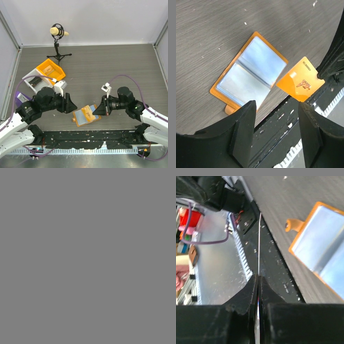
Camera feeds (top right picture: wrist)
- Checking alignment with the orange credit card at (300, 84): does the arm go left or right?
- right
- Checking alignment with the open card holder at (250, 73): does the arm go left or right?
- left
- How far forward is the open card holder at (250, 73), measured from the fingertips along where the gripper points?
- approximately 13.6 cm
